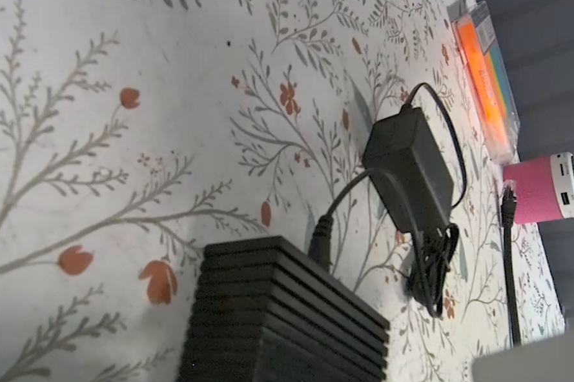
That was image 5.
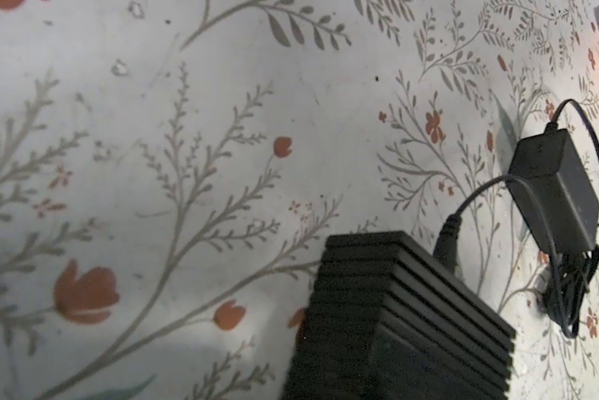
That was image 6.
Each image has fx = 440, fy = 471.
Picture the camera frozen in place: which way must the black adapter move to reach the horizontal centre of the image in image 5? Left
